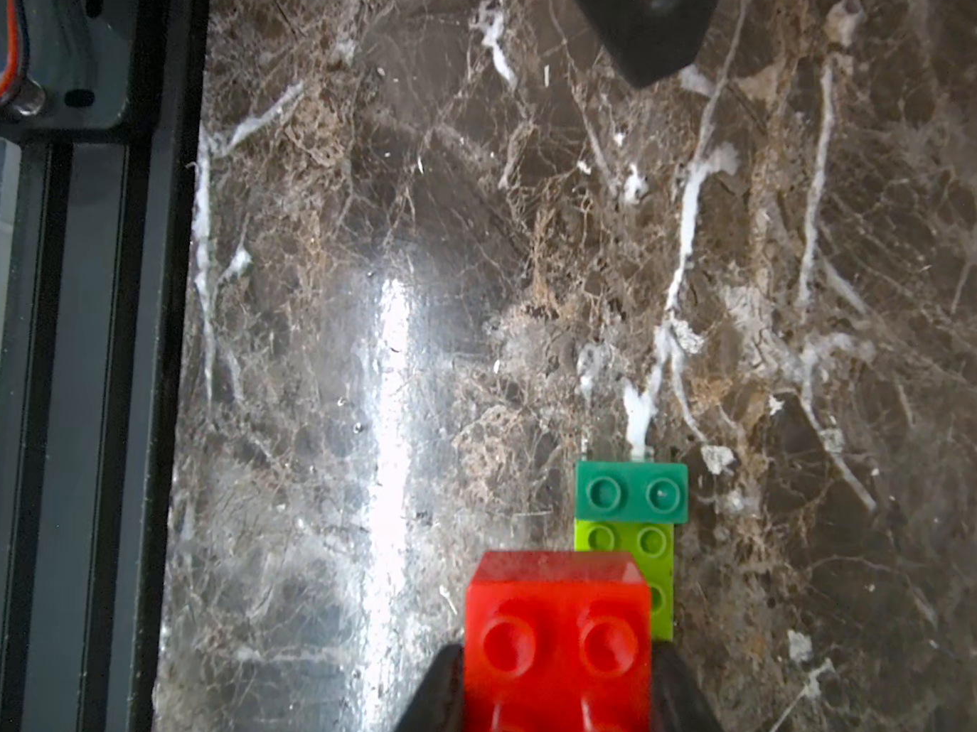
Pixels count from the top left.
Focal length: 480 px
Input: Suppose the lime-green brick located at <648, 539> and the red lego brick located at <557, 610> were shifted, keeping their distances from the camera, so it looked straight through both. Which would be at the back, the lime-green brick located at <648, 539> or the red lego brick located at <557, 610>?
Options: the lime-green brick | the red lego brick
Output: the lime-green brick
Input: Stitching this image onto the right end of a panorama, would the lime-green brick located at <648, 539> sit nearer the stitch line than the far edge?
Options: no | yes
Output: no
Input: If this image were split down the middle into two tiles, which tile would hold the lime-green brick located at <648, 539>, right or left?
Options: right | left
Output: right
